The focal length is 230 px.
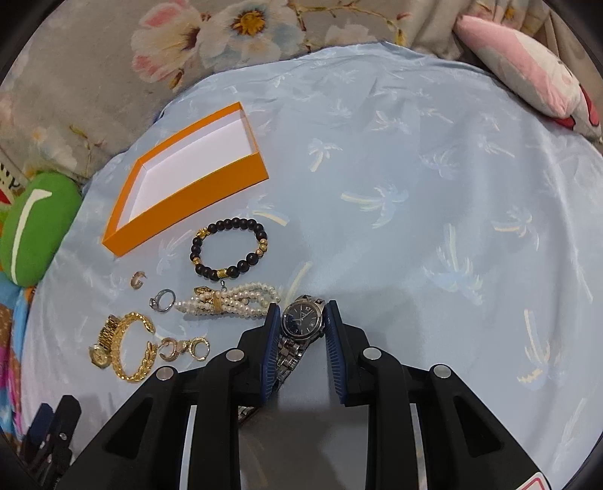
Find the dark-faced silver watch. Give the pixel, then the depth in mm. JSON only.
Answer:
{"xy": [302, 320], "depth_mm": 120}

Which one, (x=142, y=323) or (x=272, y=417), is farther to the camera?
(x=142, y=323)

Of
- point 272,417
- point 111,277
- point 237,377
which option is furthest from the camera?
point 111,277

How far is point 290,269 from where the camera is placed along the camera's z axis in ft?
0.497

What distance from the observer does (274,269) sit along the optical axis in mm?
154

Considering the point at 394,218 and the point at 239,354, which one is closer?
the point at 239,354

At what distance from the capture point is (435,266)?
4.93 inches

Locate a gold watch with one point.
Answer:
(100,347)

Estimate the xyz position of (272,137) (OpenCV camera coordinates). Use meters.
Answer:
(-0.038, -0.144, 0.263)

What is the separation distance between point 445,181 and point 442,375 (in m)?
0.159

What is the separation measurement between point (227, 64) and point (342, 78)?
26.5 centimetres

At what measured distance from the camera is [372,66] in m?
0.305

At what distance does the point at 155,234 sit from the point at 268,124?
0.207 m

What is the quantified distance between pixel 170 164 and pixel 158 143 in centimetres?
12.4

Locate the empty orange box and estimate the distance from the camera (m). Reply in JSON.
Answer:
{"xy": [189, 204], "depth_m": 0.204}

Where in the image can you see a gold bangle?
(132, 347)

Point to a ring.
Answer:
(164,300)

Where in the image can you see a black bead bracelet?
(230, 249)

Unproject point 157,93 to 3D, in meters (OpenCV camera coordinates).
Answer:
(-0.329, -0.363, 0.357)

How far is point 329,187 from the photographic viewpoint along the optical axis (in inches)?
7.37

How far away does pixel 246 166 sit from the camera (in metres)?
0.197

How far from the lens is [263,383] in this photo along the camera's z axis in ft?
0.225

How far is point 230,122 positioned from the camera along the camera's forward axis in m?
0.326
